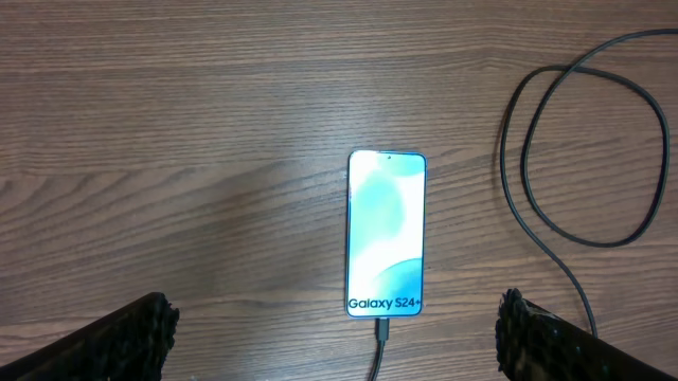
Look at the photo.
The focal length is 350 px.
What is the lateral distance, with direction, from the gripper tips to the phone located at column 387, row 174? Right 1.8 in.
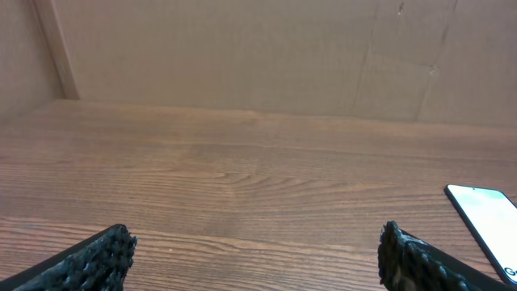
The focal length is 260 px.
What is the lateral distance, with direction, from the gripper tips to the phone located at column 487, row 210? Right 11.7 in.
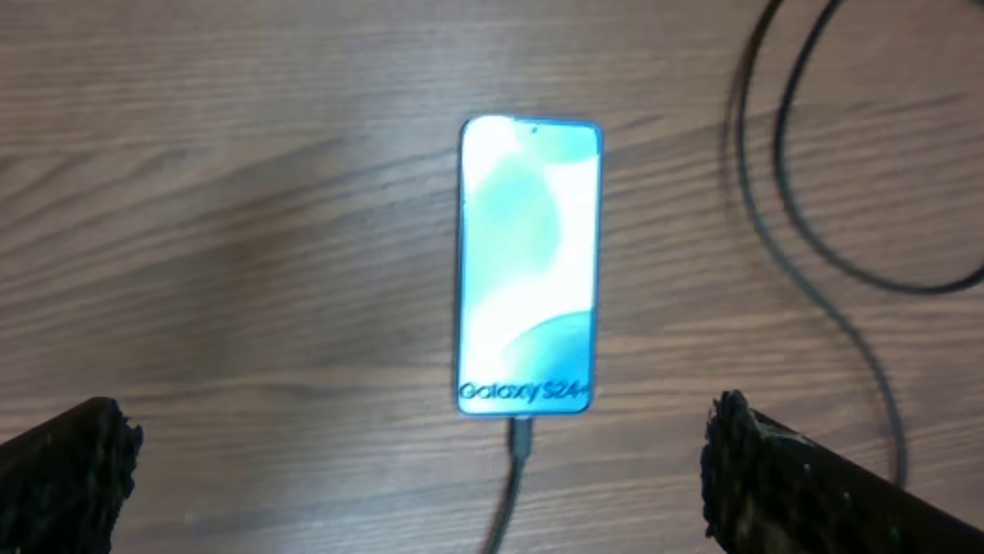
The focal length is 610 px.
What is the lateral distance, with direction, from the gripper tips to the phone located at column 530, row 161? Right 2.2 in.
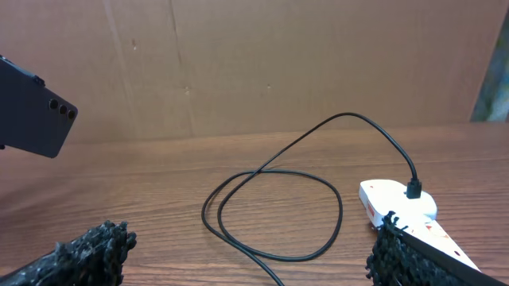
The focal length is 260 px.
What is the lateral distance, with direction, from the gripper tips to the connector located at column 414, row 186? Right 7.2 in.
